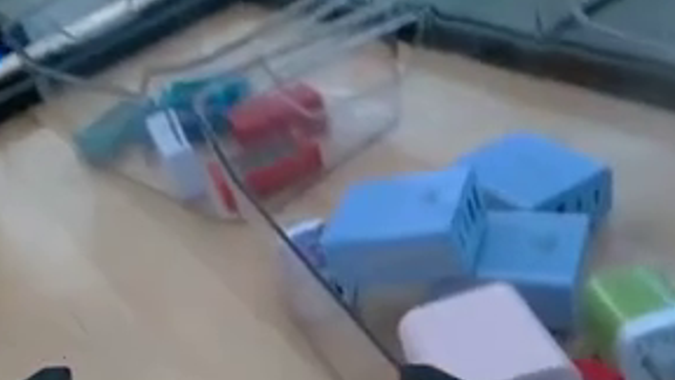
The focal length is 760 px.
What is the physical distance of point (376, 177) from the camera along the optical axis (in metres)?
0.460

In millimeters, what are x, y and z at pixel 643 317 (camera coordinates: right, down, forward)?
(101, 44, 281)

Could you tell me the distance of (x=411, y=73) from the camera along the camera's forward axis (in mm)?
560

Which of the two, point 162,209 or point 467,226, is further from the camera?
point 162,209

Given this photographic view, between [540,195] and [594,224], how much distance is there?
0.033 metres

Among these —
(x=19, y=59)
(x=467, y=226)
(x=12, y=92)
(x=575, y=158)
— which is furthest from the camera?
(x=19, y=59)

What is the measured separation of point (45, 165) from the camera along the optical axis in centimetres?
57.4

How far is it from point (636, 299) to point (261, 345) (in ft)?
0.516

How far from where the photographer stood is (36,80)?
2.290ft

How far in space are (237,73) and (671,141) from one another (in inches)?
11.61

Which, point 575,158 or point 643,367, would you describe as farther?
point 575,158

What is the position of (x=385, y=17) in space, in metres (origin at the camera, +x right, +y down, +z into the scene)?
(0.033, -0.133, 0.633)

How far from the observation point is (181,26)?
2.483 ft

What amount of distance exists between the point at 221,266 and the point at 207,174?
0.082 m

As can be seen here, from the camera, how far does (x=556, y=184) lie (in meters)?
0.364

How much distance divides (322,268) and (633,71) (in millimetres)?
228

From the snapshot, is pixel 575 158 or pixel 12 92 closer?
pixel 575 158

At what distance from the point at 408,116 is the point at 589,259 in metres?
0.200

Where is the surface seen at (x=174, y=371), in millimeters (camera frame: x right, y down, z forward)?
(-77, 87, 353)

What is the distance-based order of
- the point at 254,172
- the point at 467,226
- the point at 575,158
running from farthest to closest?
the point at 254,172 > the point at 575,158 > the point at 467,226

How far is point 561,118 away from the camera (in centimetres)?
46.9

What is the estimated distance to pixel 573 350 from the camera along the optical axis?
316 millimetres

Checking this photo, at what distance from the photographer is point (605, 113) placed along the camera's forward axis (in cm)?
46.3
